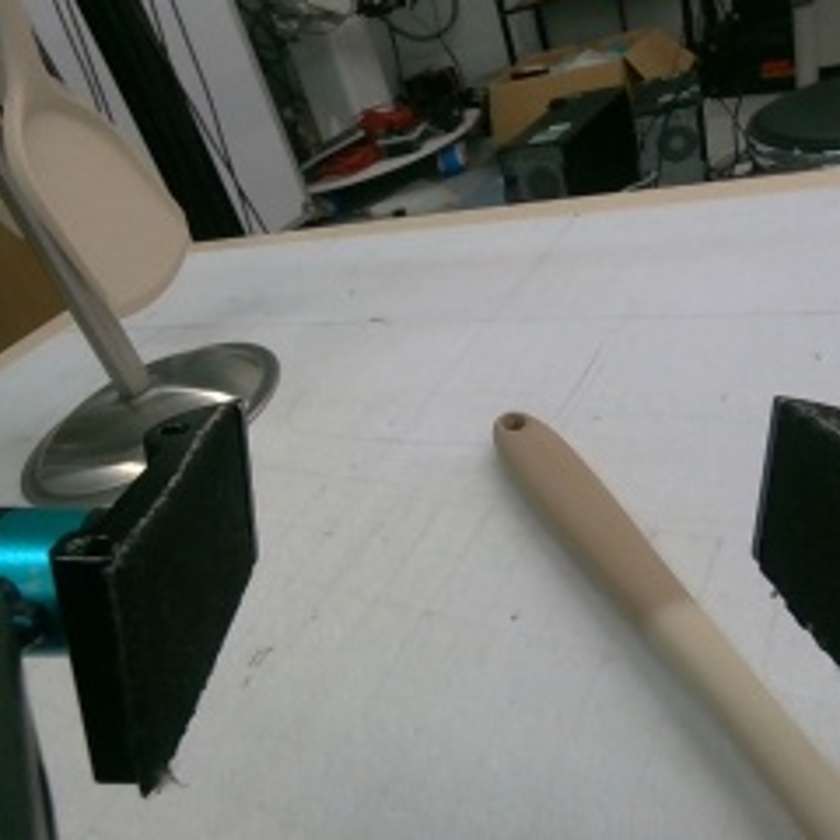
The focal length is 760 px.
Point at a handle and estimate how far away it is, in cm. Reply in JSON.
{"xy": [666, 593], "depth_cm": 19.4}
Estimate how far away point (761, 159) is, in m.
1.091
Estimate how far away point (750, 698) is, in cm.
16.6
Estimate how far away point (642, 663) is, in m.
0.199
